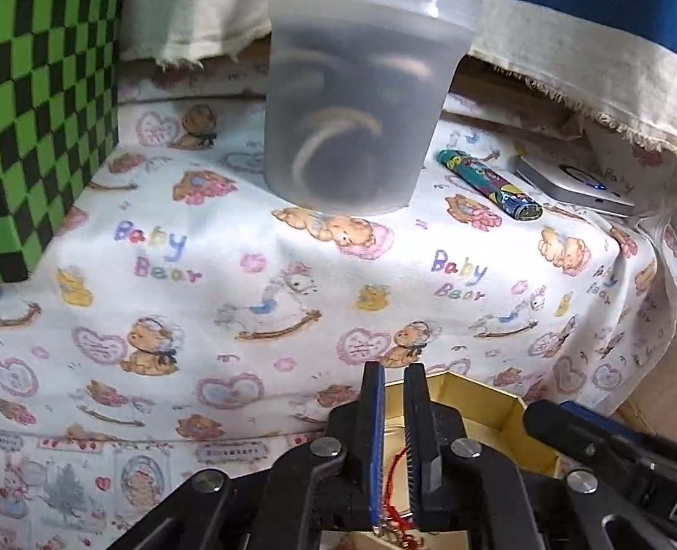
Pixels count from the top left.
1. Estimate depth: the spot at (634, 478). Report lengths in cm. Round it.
Close to 8 cm.
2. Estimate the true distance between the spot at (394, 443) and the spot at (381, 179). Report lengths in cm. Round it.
That's roughly 16 cm.
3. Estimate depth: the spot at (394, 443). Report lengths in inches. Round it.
About 9 in.
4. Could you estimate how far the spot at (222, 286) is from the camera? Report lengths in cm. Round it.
About 15 cm.
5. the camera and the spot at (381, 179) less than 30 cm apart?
yes
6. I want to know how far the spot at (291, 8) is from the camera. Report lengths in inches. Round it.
The camera is 4 in from the spot at (291, 8).
